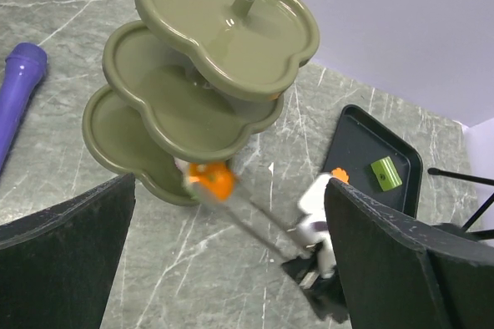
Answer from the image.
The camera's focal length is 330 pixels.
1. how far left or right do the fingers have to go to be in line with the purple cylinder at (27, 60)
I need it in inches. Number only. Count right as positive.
-11.6
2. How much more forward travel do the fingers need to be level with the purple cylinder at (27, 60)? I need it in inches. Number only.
11.4
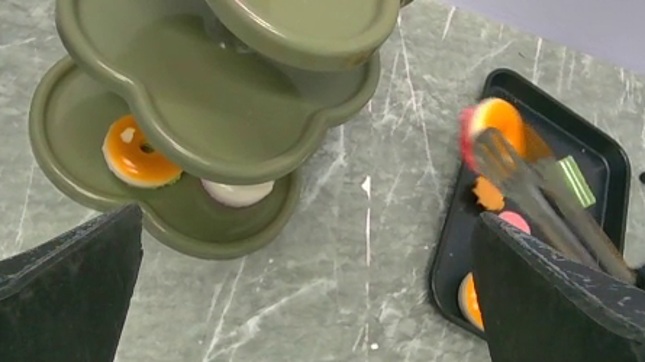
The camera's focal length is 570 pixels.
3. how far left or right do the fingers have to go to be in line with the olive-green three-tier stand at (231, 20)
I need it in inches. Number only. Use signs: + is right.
-1.8
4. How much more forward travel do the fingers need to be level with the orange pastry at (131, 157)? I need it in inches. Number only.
8.5
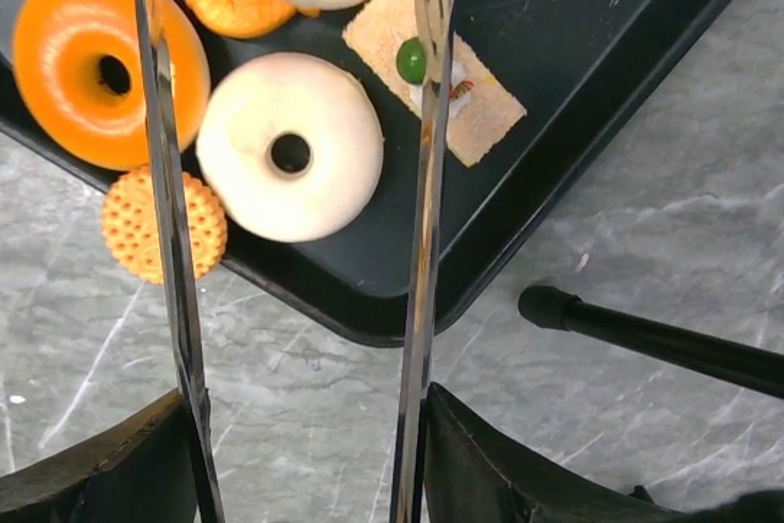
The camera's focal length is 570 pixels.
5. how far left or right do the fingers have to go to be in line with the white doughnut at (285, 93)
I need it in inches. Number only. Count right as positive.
-0.5
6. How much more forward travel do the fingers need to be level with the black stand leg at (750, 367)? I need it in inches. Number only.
0.8
